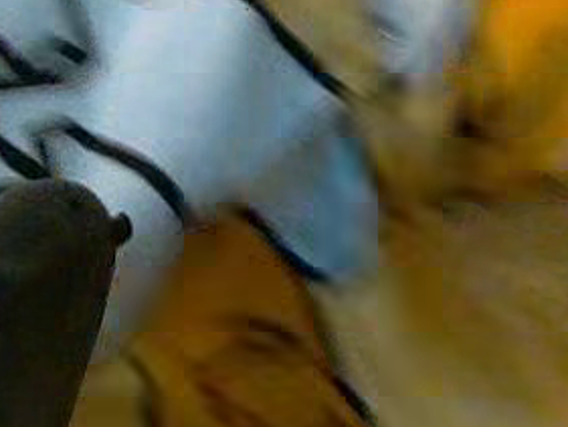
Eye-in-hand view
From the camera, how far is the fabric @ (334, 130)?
Looks like 306 mm.
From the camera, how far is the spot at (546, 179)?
Looks like 327 mm.
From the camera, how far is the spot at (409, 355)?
Looks like 358 mm.
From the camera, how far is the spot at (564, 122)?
Looks like 312 mm.
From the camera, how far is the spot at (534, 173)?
Looks like 325 mm.
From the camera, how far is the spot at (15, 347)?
Looks like 74 mm.
